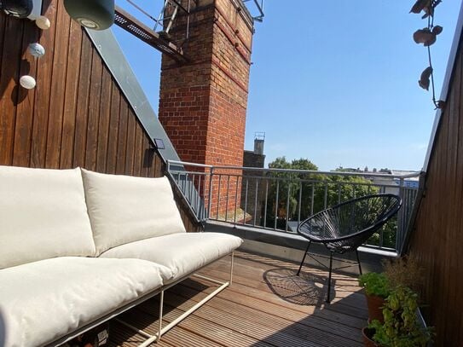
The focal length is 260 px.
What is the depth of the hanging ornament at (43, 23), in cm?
169.6
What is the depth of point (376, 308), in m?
1.501
